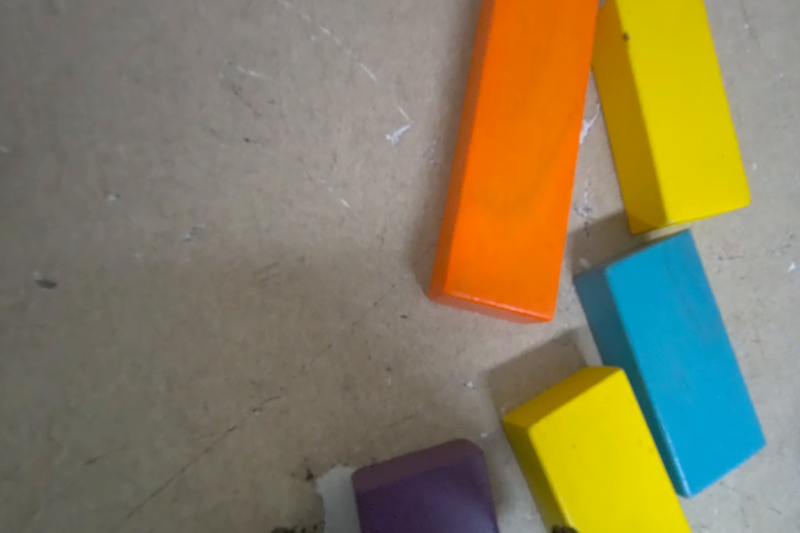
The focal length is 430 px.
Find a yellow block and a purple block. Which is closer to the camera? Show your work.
Yellow block: at (654, 54), depth ≈ 11.6 cm
Purple block: at (424, 494), depth ≈ 9.2 cm
Comparison: 9.2 < 11.6
Closer: purple block
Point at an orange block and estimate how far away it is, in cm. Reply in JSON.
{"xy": [518, 147], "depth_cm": 10.4}
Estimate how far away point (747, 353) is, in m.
0.135
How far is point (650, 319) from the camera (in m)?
0.110
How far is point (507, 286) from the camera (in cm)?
10.1
